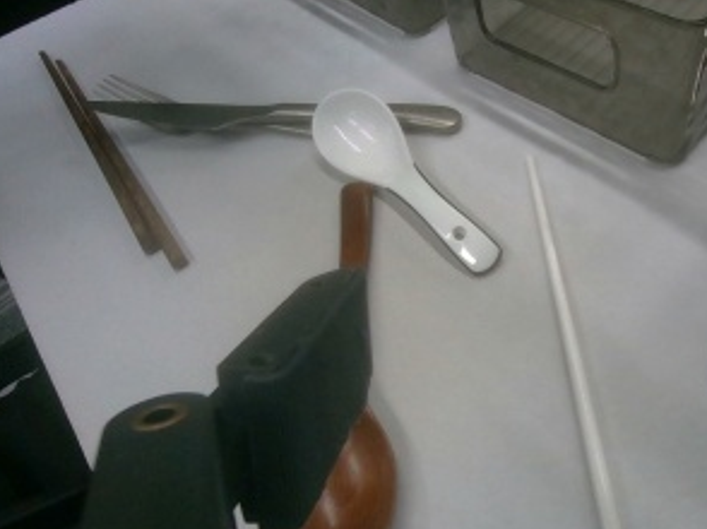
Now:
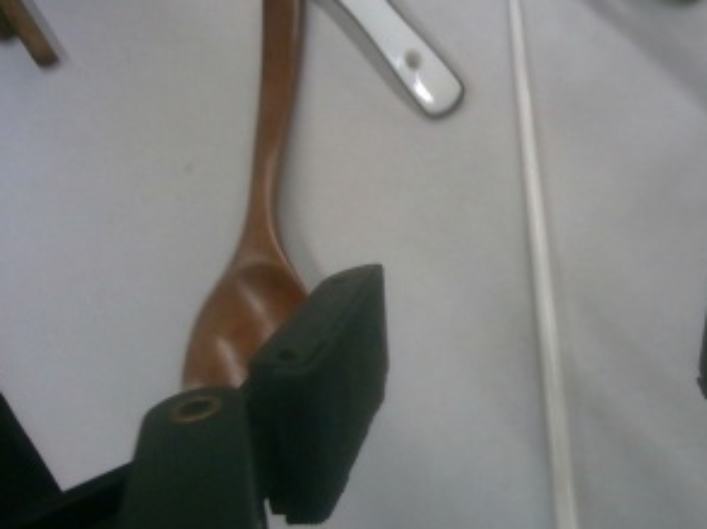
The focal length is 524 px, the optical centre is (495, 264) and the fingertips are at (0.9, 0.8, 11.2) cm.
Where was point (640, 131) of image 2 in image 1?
[651, 268]
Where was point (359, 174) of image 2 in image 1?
[421, 326]
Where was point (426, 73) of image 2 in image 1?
[470, 241]
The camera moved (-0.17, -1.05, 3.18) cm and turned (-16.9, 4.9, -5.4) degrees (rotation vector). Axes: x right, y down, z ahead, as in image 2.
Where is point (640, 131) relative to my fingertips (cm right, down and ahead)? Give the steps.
Same point in image 1: (651, 268)
Lens distortion: small
Without the rotation = (651, 268) rotated by (16.9, -4.9, 5.4) degrees = (614, 124)
Disparity in x = 614 - 640 = -26 px
Pixels from centre = 614 - 495 = 119 px
Depth = (focal length * move right - pixels from centre * move ahead) / disparity = (524 * (-0.17) - 119 * 3.18) / (-26) = (-89.08 - 378.42) / (-26) = -467.5 / (-26) = 18.0 cm
Right of the camera = (x - centre x) * depth / focal length = (640 - 495) * 18.0 / 524 = 5.0 cm
Down from the camera = (y - centre y) * depth / focal length = (131 - 264) * 18.0 / 524 = -4.6 cm
From the fingertips = (right, down, depth) - fingertips = (5.0, -4.6, 18.0) - (0.9, 0.8, 11.2) = (4.1, -5.4, 6.8) cm
If I closed now, would that point be between the fingertips? no
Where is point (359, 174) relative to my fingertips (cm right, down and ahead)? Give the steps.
Same point in image 1: (421, 326)
Lens distortion: small
Without the rotation = (421, 326) rotated by (16.9, -4.9, 5.4) degrees = (375, 160)
Disparity in x = 375 - 359 = 16 px
Pixels from centre = 375 - 495 = -120 px
Depth = (focal length * move right - pixels from centre * move ahead) / disparity = (524 * (-0.17) - (-120) * 3.18) / 16 = (-89.08 - (-381.6)) / 16 = 292.52 / 16 = 18.3 cm
Right of the camera = (x - centre x) * depth / focal length = (359 - 495) * 18.3 / 524 = -4.7 cm
Down from the camera = (y - centre y) * depth / focal length = (174 - 264) * 18.3 / 524 = -3.1 cm
From the fingertips = (right, down, depth) - fingertips = (-4.7, -3.1, 18.3) - (0.9, 0.8, 11.2) = (-5.6, -3.9, 7.1) cm
If I closed now, would that point be between the fingertips? no
